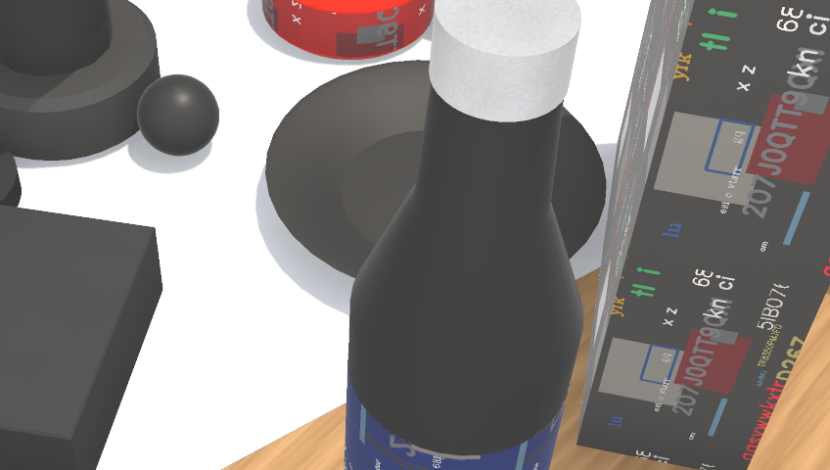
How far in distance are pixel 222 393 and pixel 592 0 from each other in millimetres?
302

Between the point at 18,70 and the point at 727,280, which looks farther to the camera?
the point at 18,70

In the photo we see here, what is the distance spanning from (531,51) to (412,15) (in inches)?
14.11

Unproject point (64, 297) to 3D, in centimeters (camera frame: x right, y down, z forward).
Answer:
(-12.4, 2.2, 45.0)

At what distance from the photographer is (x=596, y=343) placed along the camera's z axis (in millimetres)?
456

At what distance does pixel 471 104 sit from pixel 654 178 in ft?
0.396

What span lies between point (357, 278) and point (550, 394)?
0.057 meters

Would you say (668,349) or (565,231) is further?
(565,231)

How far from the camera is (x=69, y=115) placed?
52.9cm

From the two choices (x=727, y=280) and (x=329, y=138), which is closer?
(x=727, y=280)

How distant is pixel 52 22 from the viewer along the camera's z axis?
1.693ft

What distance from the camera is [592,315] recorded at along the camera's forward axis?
1.668 ft

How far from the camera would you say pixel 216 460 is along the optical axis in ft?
1.479

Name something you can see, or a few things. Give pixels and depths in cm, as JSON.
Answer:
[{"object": "ball", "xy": [178, 115], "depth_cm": 53.1}]

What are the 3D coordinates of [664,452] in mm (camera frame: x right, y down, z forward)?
(89, 78, 456)

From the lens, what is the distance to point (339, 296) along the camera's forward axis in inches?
19.95

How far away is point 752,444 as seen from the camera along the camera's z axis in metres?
0.443

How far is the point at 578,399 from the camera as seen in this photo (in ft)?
1.573
